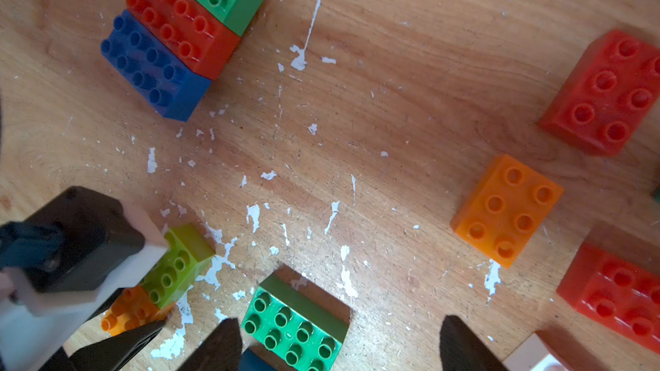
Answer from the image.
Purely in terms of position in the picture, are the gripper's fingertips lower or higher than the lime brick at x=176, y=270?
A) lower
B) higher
A) lower

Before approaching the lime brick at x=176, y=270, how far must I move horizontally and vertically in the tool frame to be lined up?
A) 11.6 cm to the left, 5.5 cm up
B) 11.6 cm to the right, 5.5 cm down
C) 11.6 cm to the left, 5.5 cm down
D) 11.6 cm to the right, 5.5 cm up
C) 11.6 cm to the left, 5.5 cm down

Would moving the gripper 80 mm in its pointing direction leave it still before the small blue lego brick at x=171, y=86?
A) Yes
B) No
A) Yes

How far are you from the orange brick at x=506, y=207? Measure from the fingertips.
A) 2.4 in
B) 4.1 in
B) 4.1 in

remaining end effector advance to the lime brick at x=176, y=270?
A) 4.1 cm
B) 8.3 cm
B) 8.3 cm

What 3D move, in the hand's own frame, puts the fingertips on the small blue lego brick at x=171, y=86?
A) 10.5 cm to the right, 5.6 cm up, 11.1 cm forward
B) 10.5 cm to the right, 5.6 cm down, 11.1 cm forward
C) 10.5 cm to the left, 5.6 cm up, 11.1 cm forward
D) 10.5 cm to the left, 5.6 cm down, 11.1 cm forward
C) 10.5 cm to the left, 5.6 cm up, 11.1 cm forward

